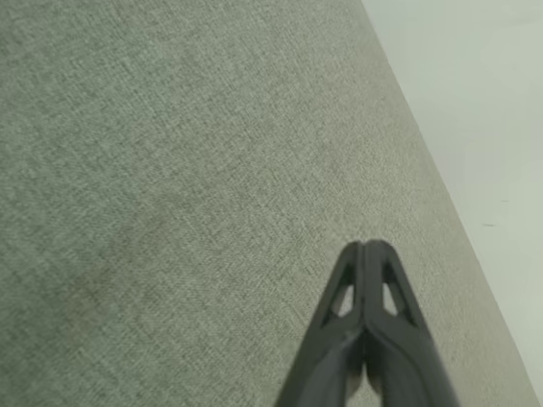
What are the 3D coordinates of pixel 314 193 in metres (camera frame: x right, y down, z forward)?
(0.021, -0.005, 0.222)

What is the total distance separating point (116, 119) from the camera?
0.498ft

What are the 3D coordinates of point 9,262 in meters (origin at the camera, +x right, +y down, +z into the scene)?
(-0.061, 0.014, 0.121)

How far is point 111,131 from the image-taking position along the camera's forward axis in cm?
14.9

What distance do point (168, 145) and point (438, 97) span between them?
46.1 cm

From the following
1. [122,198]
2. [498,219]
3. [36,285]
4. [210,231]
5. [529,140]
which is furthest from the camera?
[498,219]

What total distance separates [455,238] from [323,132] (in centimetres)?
20.4

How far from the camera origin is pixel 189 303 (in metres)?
0.154

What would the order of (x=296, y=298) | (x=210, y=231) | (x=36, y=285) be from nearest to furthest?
1. (x=36, y=285)
2. (x=210, y=231)
3. (x=296, y=298)

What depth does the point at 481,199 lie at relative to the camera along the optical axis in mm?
593

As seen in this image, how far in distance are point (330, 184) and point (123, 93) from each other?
11.1 cm

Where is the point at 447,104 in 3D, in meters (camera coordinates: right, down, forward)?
(0.212, -0.121, 0.546)

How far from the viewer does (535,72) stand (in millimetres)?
494

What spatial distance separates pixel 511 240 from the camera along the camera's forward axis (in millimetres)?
607

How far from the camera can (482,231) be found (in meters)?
0.616

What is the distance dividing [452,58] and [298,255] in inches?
16.52

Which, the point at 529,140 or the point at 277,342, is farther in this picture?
the point at 529,140

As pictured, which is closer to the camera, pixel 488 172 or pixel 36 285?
pixel 36 285

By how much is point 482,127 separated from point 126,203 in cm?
50.7

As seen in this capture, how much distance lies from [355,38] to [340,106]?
9.7 cm

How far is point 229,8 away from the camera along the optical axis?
0.215m

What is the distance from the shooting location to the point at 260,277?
0.589ft
